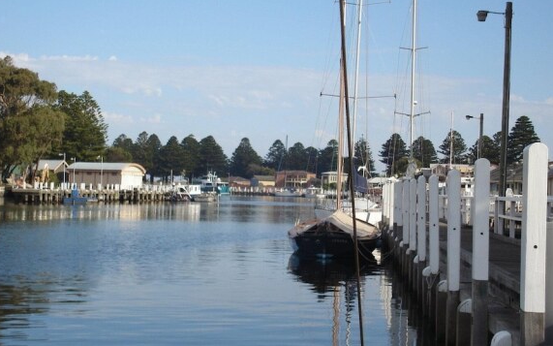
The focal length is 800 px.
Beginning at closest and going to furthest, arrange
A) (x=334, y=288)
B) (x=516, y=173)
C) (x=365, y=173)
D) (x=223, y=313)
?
(x=223, y=313)
(x=334, y=288)
(x=516, y=173)
(x=365, y=173)

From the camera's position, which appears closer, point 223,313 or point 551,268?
point 551,268

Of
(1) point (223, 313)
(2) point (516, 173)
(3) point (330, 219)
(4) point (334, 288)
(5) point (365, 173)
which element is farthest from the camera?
(5) point (365, 173)

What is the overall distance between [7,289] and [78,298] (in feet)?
9.76

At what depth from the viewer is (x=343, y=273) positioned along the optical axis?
30106 millimetres

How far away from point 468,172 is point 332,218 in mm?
27580

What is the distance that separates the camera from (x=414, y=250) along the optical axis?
23286mm

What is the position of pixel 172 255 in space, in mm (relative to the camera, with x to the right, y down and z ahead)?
(-4746, 3771, 36813)

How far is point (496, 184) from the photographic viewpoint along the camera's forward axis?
4711 centimetres

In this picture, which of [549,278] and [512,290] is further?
[512,290]

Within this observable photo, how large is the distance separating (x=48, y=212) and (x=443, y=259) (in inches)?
2456

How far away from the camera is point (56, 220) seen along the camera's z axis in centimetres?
6287

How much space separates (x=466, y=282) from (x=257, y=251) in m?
26.4

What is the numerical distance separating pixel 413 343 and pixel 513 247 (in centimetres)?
422

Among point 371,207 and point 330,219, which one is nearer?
point 330,219

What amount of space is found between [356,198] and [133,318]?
39.8m

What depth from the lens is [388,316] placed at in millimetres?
20170

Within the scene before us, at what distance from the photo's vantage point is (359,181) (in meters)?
53.3

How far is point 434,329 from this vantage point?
663 inches

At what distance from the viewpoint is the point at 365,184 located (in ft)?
176

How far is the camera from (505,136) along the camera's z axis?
2584 centimetres

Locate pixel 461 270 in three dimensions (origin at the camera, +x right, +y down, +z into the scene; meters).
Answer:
(3.68, 1.95, 16.06)

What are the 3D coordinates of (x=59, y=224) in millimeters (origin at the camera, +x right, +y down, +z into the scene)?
(-15599, 3691, 57703)
